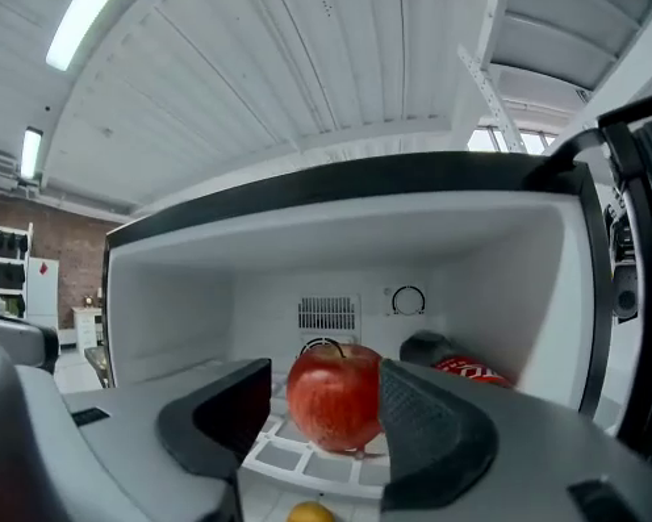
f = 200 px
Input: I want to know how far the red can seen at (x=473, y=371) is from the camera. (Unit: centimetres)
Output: 10.5 cm
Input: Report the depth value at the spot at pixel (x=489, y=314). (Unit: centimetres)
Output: 13.2 cm
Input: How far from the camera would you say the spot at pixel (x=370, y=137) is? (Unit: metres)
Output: 1.892 m
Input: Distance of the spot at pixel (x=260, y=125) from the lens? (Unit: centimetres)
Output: 181.5 cm
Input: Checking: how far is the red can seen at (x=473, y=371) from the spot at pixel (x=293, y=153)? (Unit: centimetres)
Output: 243.7 cm
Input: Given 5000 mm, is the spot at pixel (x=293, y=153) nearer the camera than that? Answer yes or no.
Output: yes
